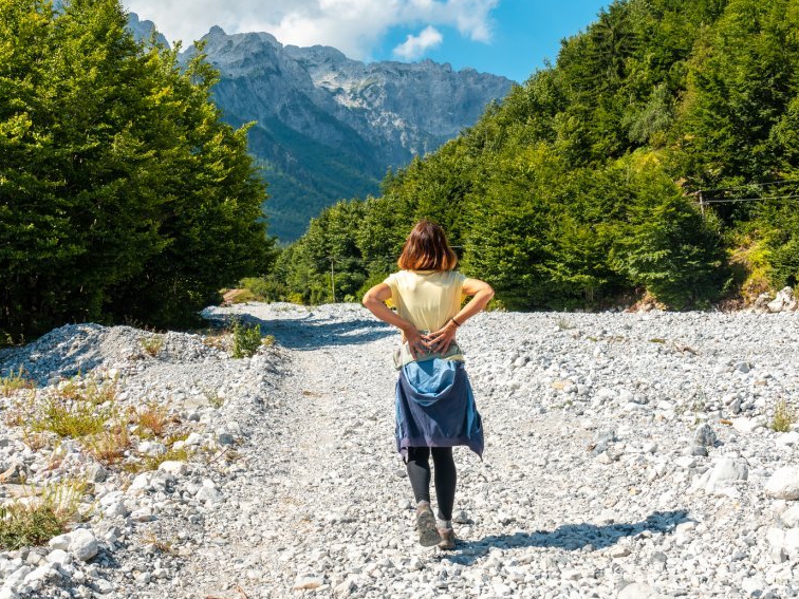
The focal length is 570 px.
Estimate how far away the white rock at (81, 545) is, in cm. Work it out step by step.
Edges: (83, 528), (83, 561)
Real size ≈ 25.4 cm
Size in the image = 561 - 528 = 33 px
Depth = focal length × real size / size in the image = 570 × 25.4 / 33 = 438.7 cm
